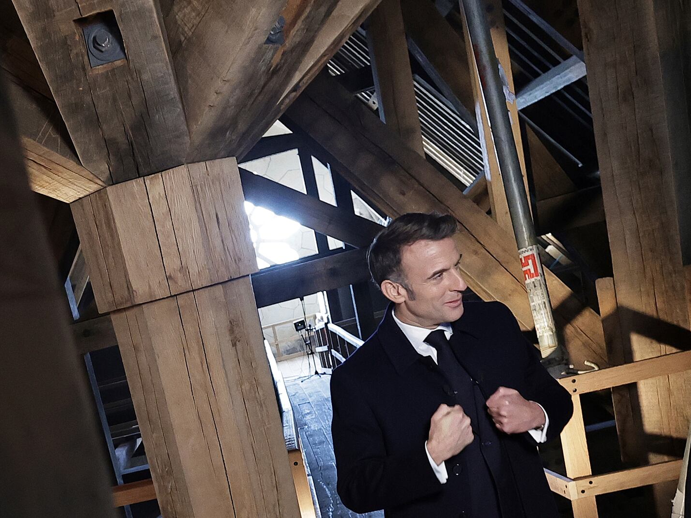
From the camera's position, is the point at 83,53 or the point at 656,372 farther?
the point at 656,372

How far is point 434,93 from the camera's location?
22.0 ft

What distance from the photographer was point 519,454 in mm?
1873

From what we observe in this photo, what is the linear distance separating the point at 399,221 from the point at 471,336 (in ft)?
1.40

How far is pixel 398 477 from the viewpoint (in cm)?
173

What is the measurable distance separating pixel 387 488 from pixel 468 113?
307cm

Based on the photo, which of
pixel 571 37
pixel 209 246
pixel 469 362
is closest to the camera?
pixel 209 246

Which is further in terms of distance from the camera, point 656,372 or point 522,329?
point 522,329

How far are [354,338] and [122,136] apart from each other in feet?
14.2

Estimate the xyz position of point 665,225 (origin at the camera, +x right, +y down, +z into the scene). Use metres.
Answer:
(1.34, -0.14, 2.72)

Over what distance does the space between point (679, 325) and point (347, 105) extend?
1962mm

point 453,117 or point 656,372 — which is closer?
point 656,372

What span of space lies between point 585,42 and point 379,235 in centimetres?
139

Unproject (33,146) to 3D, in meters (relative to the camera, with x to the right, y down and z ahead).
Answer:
(-0.59, -0.21, 1.23)

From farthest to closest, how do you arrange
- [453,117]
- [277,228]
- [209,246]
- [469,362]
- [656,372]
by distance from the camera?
[277,228]
[453,117]
[656,372]
[469,362]
[209,246]

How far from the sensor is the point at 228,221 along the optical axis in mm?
1500

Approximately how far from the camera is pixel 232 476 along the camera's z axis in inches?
60.3

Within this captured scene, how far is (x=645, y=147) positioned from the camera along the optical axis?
8.90 feet

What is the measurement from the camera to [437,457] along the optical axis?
1.69 m

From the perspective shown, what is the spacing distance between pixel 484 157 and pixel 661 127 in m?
0.87

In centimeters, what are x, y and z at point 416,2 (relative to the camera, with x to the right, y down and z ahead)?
(46, -166, 420)

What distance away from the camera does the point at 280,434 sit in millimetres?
1588

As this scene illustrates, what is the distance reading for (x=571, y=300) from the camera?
10.6ft
